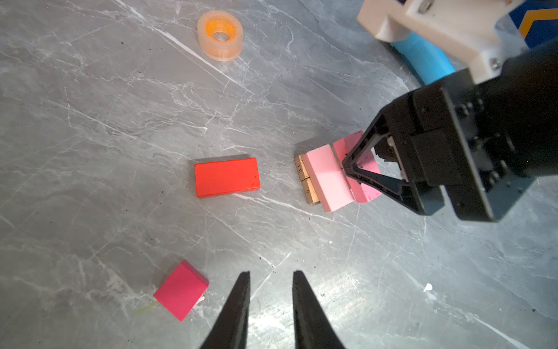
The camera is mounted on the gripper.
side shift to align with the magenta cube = Left 7.3 cm
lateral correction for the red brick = Left 4.2 cm
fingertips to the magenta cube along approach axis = 4.1 cm
